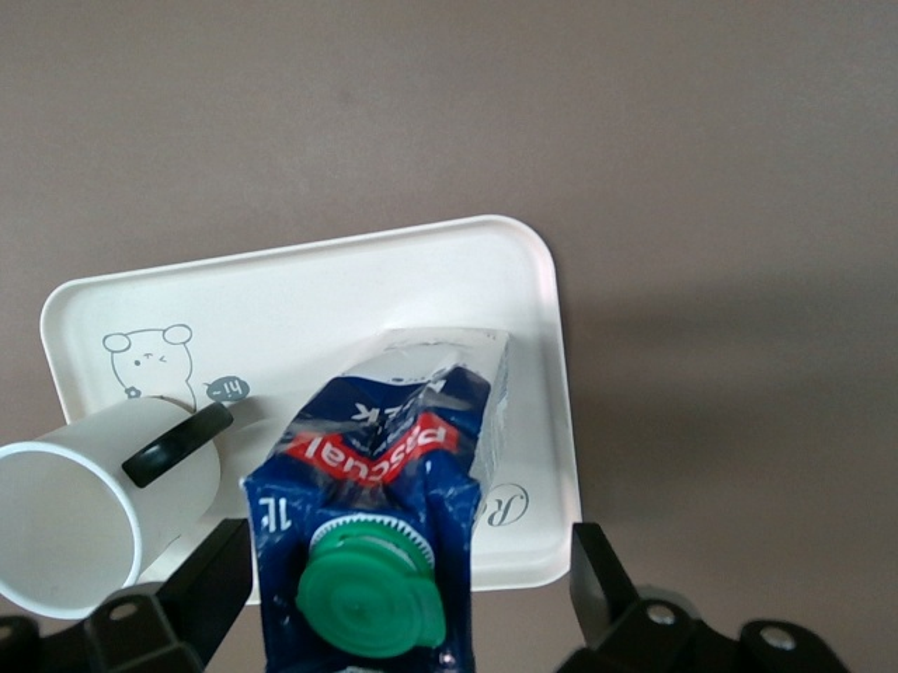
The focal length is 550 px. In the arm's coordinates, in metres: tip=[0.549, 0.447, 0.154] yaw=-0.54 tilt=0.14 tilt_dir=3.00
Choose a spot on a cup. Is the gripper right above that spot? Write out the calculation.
Cup: at (76, 547)
Spot straight below the gripper: (416, 536)
Gap right in the image ~ -0.214 m
Gap up in the image ~ -0.077 m
Image right, in the arm's axes = (cos(yaw), sin(yaw)) = (cos(-0.54), sin(-0.54)) = (0.858, -0.514)
Image up, in the arm's axes = (-sin(yaw), cos(yaw)) = (0.514, 0.858)
Move = gap right * image right + gap up * image up = -0.214 * (0.858, -0.514) + (-0.077) * (0.514, 0.858) = (-0.223, 0.044) m
Target = tip + move = (0.549, 0.447) + (-0.223, 0.044) = (0.326, 0.491) m
Length of the move = sqrt((-0.223)**2 + 0.044**2) = 0.227 m
Lined up (within 0.02 m)? 0.227 >= 0.02, so no
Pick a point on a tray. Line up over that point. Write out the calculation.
Tray: at (254, 325)
Spot straight below the gripper: (416, 536)
Gap right in the image ~ -0.125 m
Gap up in the image ~ 0.042 m
Image right, in the arm's axes = (cos(yaw), sin(yaw)) = (cos(-0.54), sin(-0.54)) = (0.858, -0.514)
Image up, in the arm's axes = (-sin(yaw), cos(yaw)) = (0.514, 0.858)
Move = gap right * image right + gap up * image up = -0.125 * (0.858, -0.514) + 0.042 * (0.514, 0.858) = (-0.086, 0.100) m
Target = tip + move = (0.549, 0.447) + (-0.086, 0.100) = (0.463, 0.547) m
Length of the move = sqrt((-0.086)**2 + 0.100**2) = 0.132 m
Lined up already (within 0.02 m)? 0.132 >= 0.02, so no
